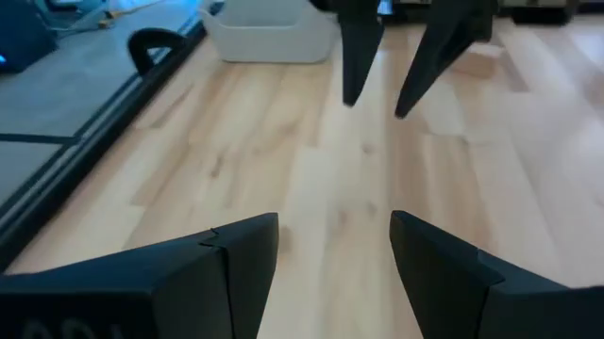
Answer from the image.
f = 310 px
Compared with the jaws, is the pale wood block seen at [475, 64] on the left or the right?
Relative to the end effector, the pale wood block seen at [475, 64] falls on the right.
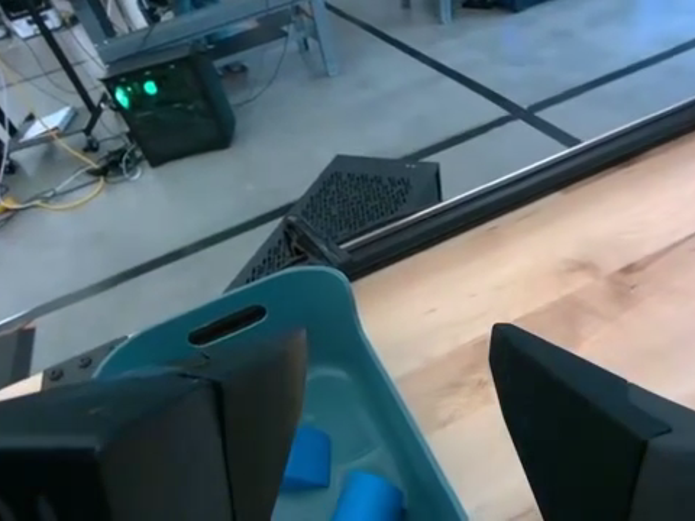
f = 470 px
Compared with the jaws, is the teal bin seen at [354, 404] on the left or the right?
Relative to the end effector, the teal bin seen at [354, 404] falls on the left.
